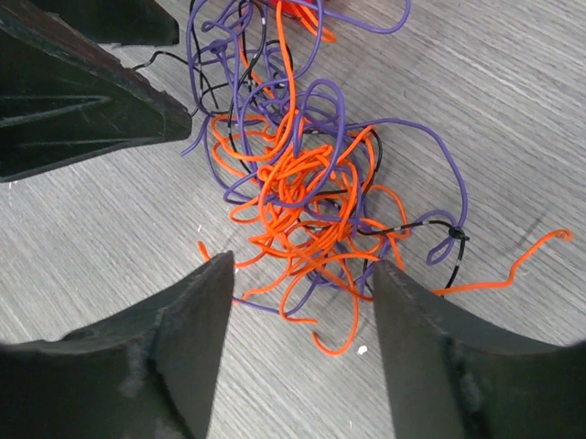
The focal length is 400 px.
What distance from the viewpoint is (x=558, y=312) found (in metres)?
0.166

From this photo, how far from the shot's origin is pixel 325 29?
0.213 meters

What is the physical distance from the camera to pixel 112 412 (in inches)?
2.43

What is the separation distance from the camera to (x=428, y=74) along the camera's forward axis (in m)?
0.193

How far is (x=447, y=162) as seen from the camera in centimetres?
18.7

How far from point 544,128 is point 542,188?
2.8 centimetres

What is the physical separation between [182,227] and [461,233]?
0.512 feet

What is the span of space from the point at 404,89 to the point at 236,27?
4.23 inches

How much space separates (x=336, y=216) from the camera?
7.34 inches

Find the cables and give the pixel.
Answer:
[303,192]

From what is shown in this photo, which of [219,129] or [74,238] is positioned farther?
[74,238]

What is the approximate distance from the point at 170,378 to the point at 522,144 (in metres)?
0.173

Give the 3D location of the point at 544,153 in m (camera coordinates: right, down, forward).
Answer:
(0.113, -0.030, 0.172)

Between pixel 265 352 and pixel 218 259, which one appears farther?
pixel 265 352

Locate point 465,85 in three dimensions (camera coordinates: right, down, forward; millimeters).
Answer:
(83, -65, 187)

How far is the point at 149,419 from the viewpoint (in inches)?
2.90

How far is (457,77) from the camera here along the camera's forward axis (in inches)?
7.41
